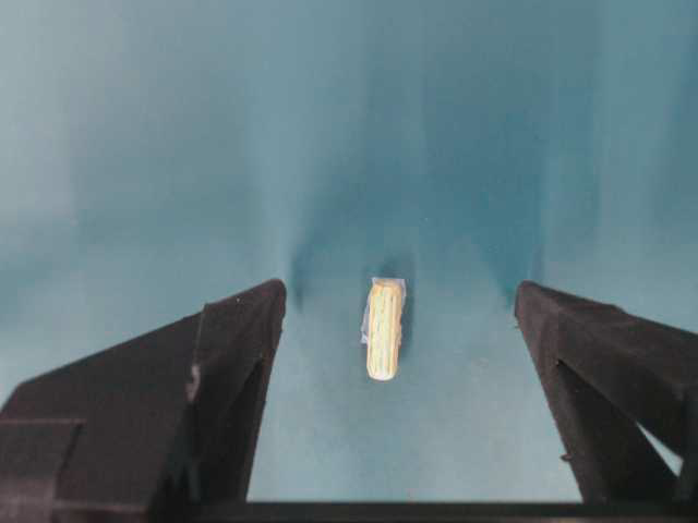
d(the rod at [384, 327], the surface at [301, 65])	6 centimeters
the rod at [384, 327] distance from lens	15 centimeters
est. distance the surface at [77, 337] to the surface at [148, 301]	2 centimeters
